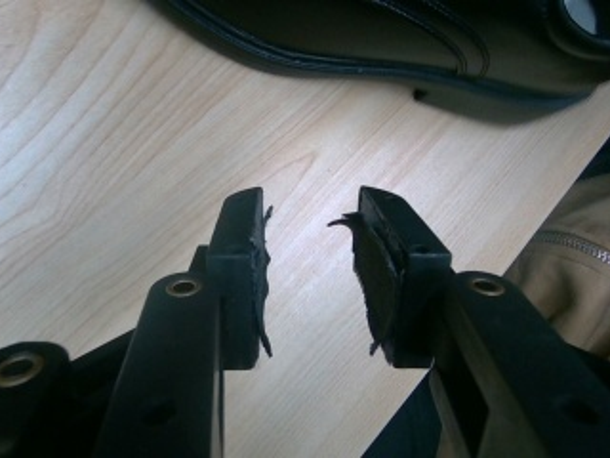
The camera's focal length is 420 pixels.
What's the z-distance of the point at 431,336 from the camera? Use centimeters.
I'd estimate 8.5 cm.
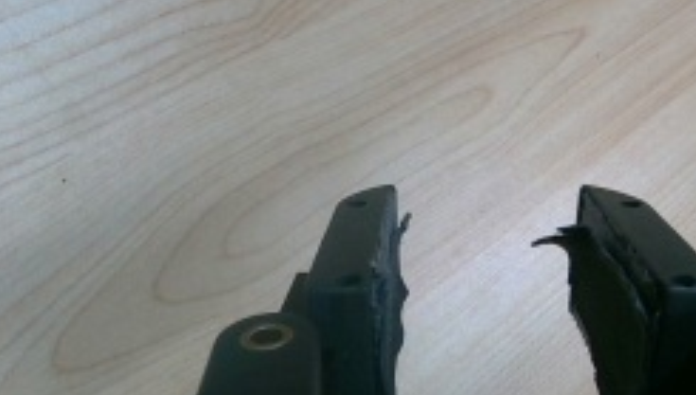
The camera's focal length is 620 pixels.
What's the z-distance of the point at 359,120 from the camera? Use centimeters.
I'd estimate 20.0 cm.
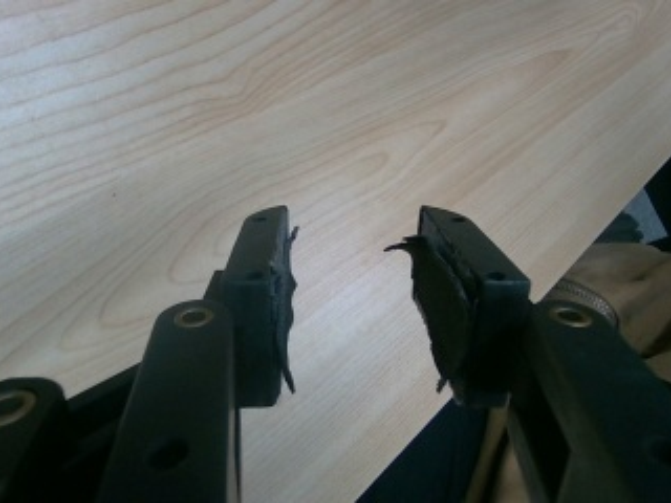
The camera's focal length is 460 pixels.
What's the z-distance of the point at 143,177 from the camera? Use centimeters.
I'd estimate 17.8 cm.
